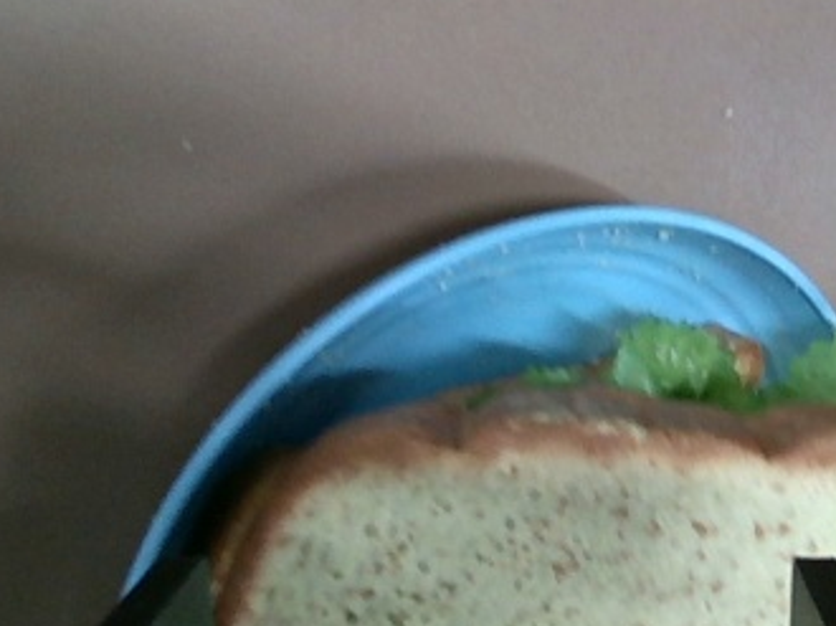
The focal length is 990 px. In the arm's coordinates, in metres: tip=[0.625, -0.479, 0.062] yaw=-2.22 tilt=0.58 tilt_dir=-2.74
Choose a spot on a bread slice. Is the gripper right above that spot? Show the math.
Bread slice: pixel (520, 594)
Spot straight below the gripper: (442, 495)
Offset right in the picture ≈ 0.012 m
Offset up in the picture ≈ -0.022 m
Picture right, in the arm's axes = (cos(yaw), sin(yaw)) = (cos(-2.22), sin(-2.22)) = (-0.605, -0.797)
Picture up, in the arm's axes = (-sin(yaw), cos(yaw)) = (0.797, -0.605)
Move = offset right × picture right + offset up × picture up = 0.012 × (-0.605, -0.797) + (-0.022) × (0.797, -0.605) = (-0.025, 0.004) m
New position = tip + move = (0.625, -0.479) + (-0.025, 0.004) = (0.600, -0.475) m
Length of the move = √((-0.025)² + 0.004²) = 0.025 m
Lined up (within 0.02 m)? 0.025 ≥ 0.02, so no
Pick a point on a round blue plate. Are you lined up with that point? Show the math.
Round blue plate: pixel (538, 290)
Spot straight below the gripper: (442, 495)
Offset right in the picture ≈ 0.040 m
Offset up in the picture ≈ 0.019 m
Picture right, in the arm's axes = (cos(yaw), sin(yaw)) = (cos(-2.22), sin(-2.22)) = (-0.605, -0.797)
Picture up, in the arm's axes = (-sin(yaw), cos(yaw)) = (0.797, -0.605)
Move = offset right × picture right + offset up × picture up = 0.040 × (-0.605, -0.797) + 0.019 × (0.797, -0.605) = (-0.009, -0.043) m
New position = tip + move = (0.625, -0.479) + (-0.009, -0.043) = (0.616, -0.522) m
Length of the move = √((-0.009)² + (-0.043)²) = 0.044 m
Lined up (within 0.02 m)? 0.044 ≥ 0.02, so no
